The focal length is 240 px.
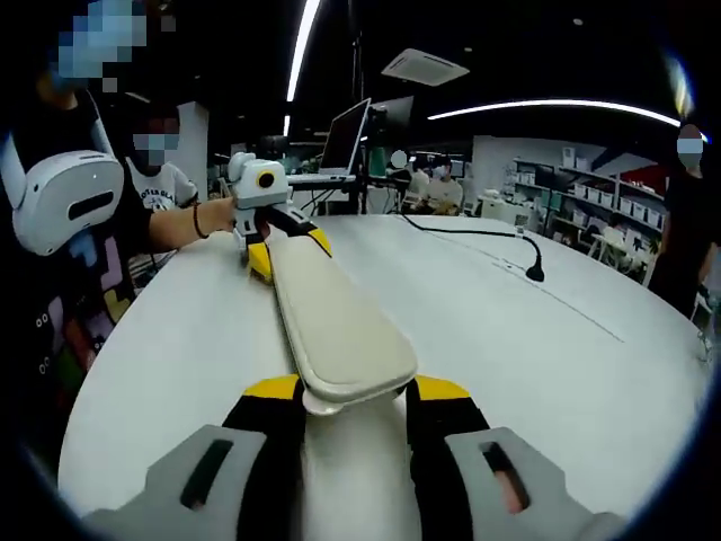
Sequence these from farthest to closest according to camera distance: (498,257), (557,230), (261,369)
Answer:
(557,230), (498,257), (261,369)

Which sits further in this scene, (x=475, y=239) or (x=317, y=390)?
(x=475, y=239)

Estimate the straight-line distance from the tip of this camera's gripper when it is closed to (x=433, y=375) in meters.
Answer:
0.056

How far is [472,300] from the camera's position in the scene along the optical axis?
26.2cm

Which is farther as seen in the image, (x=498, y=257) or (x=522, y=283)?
(x=498, y=257)

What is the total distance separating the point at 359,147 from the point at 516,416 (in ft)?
2.180

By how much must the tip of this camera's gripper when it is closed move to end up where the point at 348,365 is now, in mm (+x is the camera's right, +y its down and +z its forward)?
(-15, -12, -26)

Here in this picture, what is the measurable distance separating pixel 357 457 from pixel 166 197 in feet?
3.049

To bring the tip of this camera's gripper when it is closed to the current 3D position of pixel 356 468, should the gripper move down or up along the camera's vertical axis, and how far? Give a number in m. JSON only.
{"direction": "down", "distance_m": 0.046}

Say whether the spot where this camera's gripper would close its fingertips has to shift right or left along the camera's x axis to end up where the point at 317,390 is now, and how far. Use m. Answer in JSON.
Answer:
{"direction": "left", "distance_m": 0.028}

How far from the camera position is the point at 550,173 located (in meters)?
2.373

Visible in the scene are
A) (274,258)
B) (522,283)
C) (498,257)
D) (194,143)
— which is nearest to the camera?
(274,258)

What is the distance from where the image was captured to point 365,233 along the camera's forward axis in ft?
1.719

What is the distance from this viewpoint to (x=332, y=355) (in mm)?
107

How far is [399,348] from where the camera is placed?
0.112 meters

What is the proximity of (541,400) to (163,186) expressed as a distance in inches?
40.81

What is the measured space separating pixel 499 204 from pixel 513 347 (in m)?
3.281

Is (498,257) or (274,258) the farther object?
(498,257)

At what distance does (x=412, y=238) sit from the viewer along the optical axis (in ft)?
1.677

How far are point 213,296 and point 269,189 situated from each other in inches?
6.57

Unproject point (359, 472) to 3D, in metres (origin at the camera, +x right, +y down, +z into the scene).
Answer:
(0.001, 0.103, 0.088)

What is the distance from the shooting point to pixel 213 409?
11.1cm

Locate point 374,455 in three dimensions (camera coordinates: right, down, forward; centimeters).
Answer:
(0.9, 9.9, 9.8)

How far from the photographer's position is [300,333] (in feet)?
0.400

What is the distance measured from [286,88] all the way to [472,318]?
16.135 ft

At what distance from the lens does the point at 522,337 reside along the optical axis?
191mm

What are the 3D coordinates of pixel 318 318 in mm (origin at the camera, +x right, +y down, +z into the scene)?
(-22, 28, 134)
